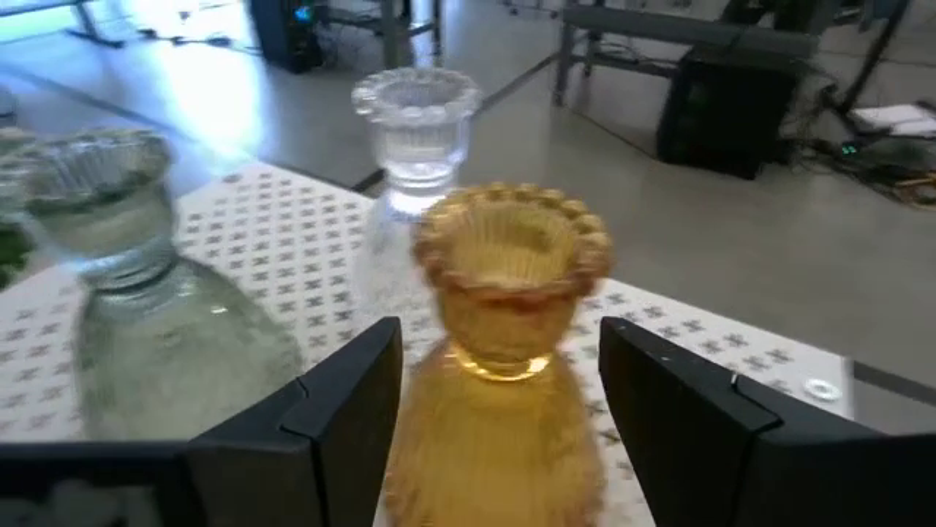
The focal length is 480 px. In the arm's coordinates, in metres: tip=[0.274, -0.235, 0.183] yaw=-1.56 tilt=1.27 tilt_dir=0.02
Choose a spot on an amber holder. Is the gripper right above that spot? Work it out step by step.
Amber holder: pixel (500, 352)
Where the gripper would land: (511, 340)
Error right in the image: about -0.003 m
Error up in the image: about -0.013 m
Image right, in the arm's axes = (cos(yaw), sin(yaw)) = (cos(-1.56), sin(-1.56)) = (0.011, -1.000)
Image up, in the arm's axes = (-sin(yaw), cos(yaw)) = (1.000, 0.011)
Move = error right * image right + error up * image up = -0.003 * (0.011, -1.000) + (-0.013) * (1.000, 0.011) = (-0.013, 0.003) m
New position = tip + move = (0.274, -0.235) + (-0.013, 0.003) = (0.261, -0.232) m
Distance to move = sqrt((-0.013)^2 + 0.003^2) = 0.013 m
Lined up (within 0.02 m)? 0.013 < 0.02, so yes
